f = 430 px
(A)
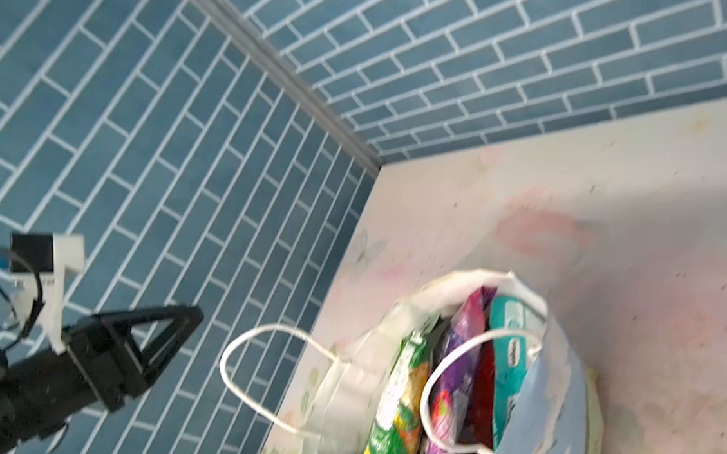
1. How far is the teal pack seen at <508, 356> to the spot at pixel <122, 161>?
In the real scene, the teal pack seen at <508, 356> and the spot at pixel <122, 161> are separated by 27.5 inches, point to point.
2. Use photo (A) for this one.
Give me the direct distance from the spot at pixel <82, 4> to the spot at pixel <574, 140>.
A string stretched from the spot at pixel <82, 4> to the spot at pixel <574, 140> would measure 30.4 inches.
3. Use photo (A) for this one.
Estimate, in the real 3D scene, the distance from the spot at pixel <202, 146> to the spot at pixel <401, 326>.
A straight line from the spot at pixel <202, 146> to the spot at pixel <401, 326> would be 24.0 inches long.
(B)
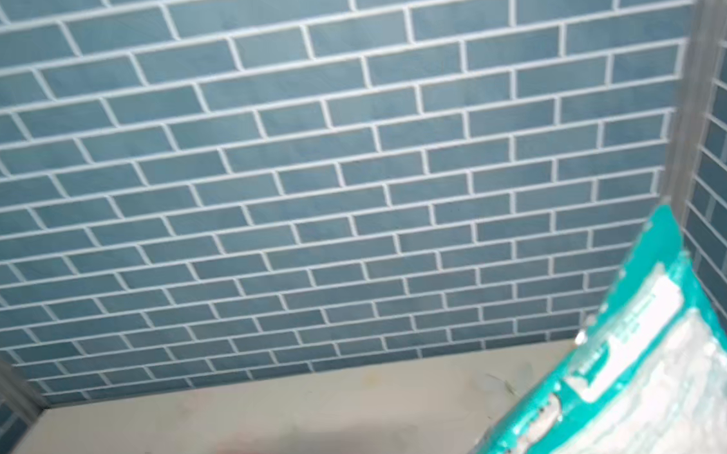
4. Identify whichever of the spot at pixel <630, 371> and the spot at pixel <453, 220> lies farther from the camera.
As for the spot at pixel <630, 371> and the spot at pixel <453, 220>, the farther away is the spot at pixel <453, 220>.
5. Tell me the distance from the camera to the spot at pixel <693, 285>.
The estimated depth of the spot at pixel <693, 285> from the camera is 3.4 inches.
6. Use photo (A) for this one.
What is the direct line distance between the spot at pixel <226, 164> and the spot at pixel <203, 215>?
The vector from the spot at pixel <226, 164> to the spot at pixel <203, 215> has a length of 4.0 inches.
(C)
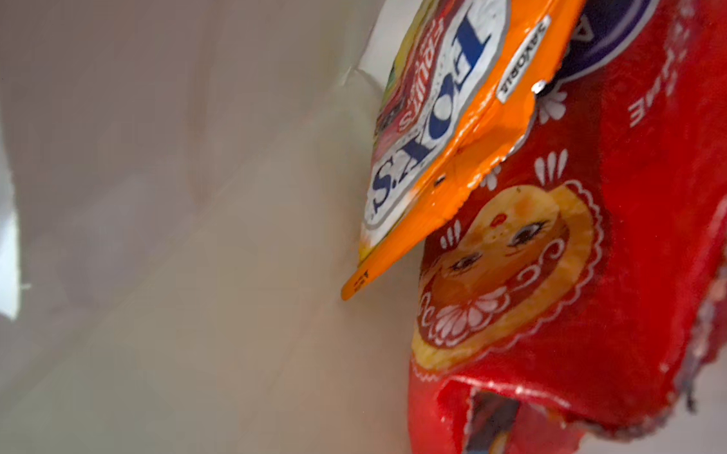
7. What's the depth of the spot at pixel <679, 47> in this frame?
By my estimate, the spot at pixel <679, 47> is 3.5 inches from the camera.
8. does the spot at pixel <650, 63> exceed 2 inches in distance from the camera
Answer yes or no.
Yes
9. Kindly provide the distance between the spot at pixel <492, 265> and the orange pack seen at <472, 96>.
The real-world distance between the spot at pixel <492, 265> and the orange pack seen at <472, 96> is approximately 1.9 inches.
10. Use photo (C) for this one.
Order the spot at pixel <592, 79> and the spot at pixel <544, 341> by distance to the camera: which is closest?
Of the spot at pixel <592, 79> and the spot at pixel <544, 341>, the shallower in depth is the spot at pixel <544, 341>.
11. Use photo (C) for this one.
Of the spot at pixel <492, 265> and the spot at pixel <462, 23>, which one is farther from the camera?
Between the spot at pixel <462, 23> and the spot at pixel <492, 265>, the one lying at greater depth is the spot at pixel <462, 23>.
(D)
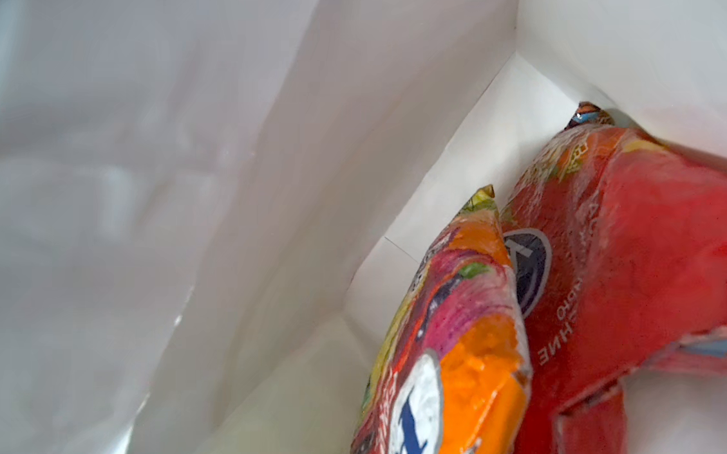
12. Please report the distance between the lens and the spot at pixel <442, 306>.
From the lens, the spot at pixel <442, 306> is about 4.4 inches away.
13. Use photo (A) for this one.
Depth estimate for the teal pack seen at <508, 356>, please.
Seen from the camera, the teal pack seen at <508, 356> lies at a depth of 12.1 inches.
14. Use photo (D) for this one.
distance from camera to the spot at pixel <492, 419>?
The camera sees the spot at pixel <492, 419> at a depth of 3.0 inches.
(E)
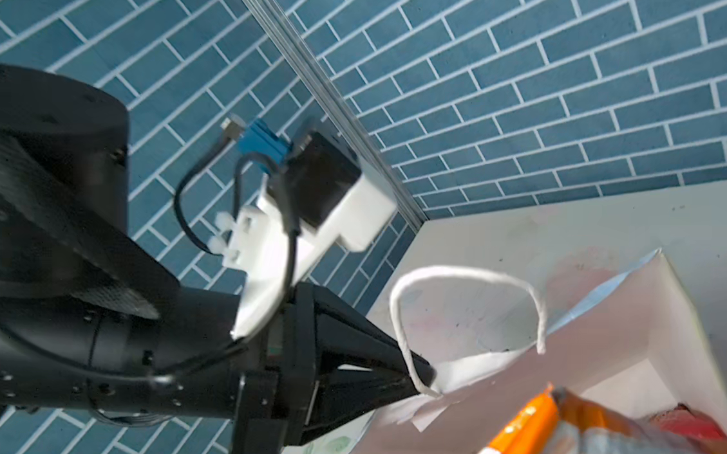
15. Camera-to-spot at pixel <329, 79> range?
Along the camera's viewing axis, the spot at pixel <329, 79> is 35.8 inches out.
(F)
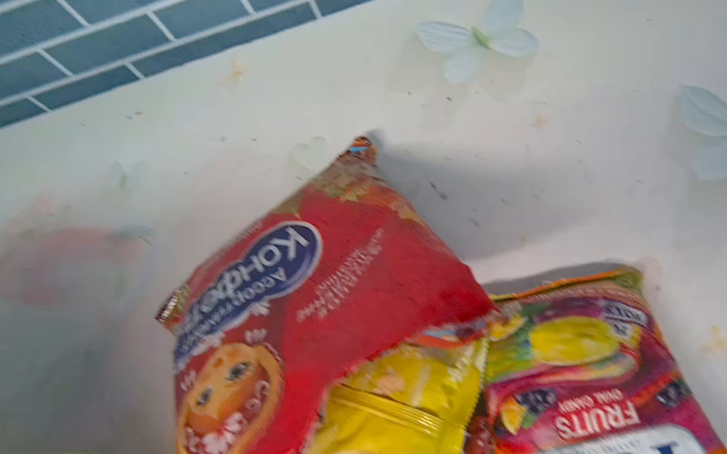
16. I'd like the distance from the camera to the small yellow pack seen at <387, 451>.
The range from the camera to the small yellow pack seen at <387, 451> is 9.7 inches.
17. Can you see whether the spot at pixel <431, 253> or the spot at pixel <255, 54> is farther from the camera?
Of the spot at pixel <431, 253> and the spot at pixel <255, 54>, the one farther from the camera is the spot at pixel <255, 54>.
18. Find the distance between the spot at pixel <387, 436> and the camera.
The image puts the spot at pixel <387, 436> at a depth of 9.9 inches.
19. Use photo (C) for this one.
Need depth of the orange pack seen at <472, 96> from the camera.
The orange pack seen at <472, 96> appears at a camera distance of 5.1 inches.
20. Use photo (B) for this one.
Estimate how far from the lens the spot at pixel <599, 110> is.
The spot at pixel <599, 110> lies at roughly 22.4 inches from the camera.
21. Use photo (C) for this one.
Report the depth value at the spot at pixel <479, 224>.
The range from the camera to the spot at pixel <479, 224> is 5.3 inches.
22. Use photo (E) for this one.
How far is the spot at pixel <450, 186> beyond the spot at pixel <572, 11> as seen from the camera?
The depth of the spot at pixel <450, 186> minus the depth of the spot at pixel <572, 11> comes out to 14.9 inches.
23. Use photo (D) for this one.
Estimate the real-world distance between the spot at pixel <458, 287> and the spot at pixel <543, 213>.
The straight-line distance between the spot at pixel <458, 287> and the spot at pixel <543, 213> is 2.7 inches.
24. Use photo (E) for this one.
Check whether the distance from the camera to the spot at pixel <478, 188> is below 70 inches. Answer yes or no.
Yes
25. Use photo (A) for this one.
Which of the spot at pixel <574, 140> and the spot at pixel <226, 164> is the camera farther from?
Of the spot at pixel <574, 140> and the spot at pixel <226, 164>, the more distant from the viewpoint is the spot at pixel <226, 164>.
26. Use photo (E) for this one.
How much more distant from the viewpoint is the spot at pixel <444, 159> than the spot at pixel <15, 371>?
The front-to-back separation from the spot at pixel <15, 371> back to the spot at pixel <444, 159> is 27.2 inches.
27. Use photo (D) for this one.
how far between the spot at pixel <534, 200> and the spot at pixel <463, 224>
Between the spot at pixel <534, 200> and the spot at pixel <463, 224>, the distance is 1.9 inches.
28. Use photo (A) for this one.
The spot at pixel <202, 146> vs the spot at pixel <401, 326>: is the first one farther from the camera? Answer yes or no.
Yes
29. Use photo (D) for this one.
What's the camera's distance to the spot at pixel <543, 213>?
From the lens, the spot at pixel <543, 213> is about 6.2 inches away.
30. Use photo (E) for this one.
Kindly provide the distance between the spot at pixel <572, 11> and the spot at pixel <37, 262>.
distance from the spot at pixel <572, 11> to the spot at pixel <37, 262> is roughly 23.4 inches
